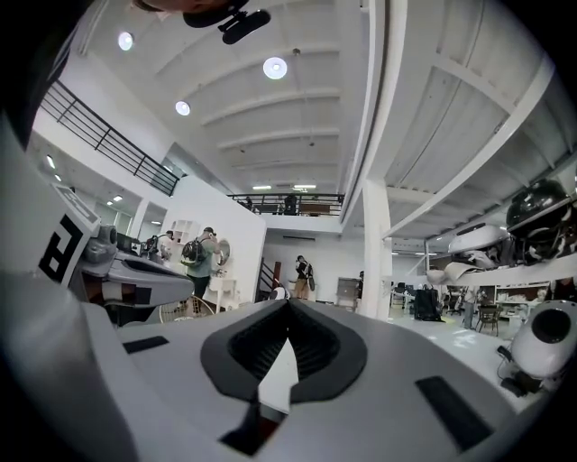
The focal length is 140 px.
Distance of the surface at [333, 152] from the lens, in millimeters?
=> 4971 millimeters
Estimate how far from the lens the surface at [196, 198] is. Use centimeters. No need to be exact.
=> 339 centimeters
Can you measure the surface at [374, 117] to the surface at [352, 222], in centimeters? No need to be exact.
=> 224 centimeters
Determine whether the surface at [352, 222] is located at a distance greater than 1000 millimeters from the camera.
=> Yes
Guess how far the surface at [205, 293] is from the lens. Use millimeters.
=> 2337 millimeters
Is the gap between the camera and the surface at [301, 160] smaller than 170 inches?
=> No
